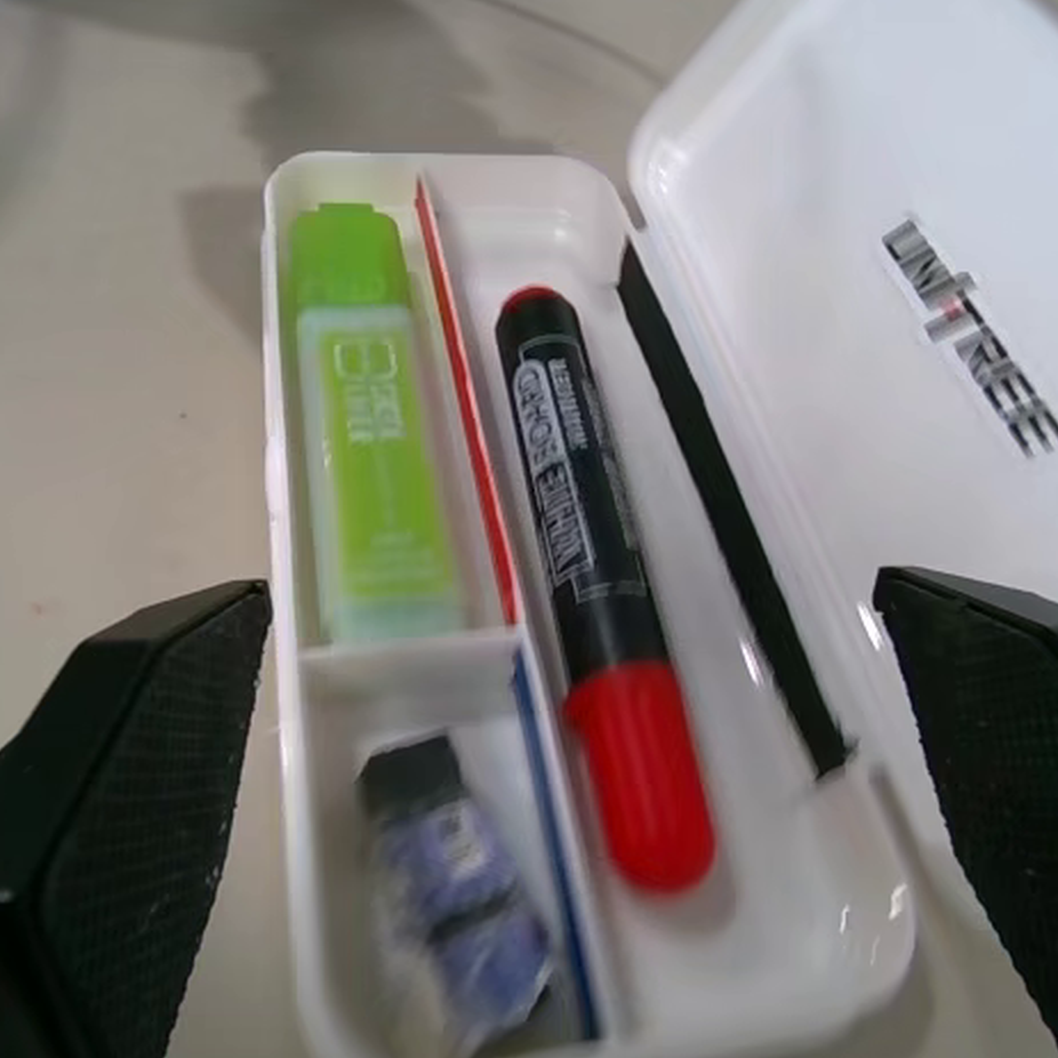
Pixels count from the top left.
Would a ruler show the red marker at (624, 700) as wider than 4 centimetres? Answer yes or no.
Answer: No.
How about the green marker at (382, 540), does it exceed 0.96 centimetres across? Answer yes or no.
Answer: Yes.
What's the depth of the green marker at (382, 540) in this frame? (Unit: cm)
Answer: 15.5 centimetres.
